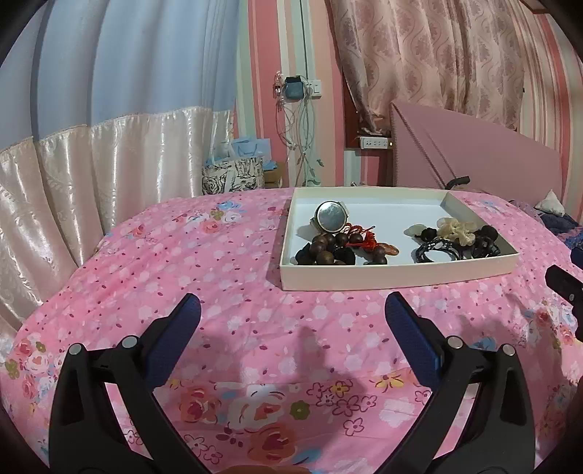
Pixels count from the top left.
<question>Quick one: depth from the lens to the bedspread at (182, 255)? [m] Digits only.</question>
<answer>0.286</answer>
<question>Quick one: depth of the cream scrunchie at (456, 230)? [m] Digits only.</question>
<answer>0.250</answer>
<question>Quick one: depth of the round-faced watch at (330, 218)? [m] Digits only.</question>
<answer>0.292</answer>
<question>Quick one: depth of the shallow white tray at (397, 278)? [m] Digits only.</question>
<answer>0.215</answer>
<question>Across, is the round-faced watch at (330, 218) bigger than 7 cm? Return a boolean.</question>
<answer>false</answer>
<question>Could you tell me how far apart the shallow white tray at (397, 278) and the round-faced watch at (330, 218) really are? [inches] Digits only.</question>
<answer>4.7</answer>
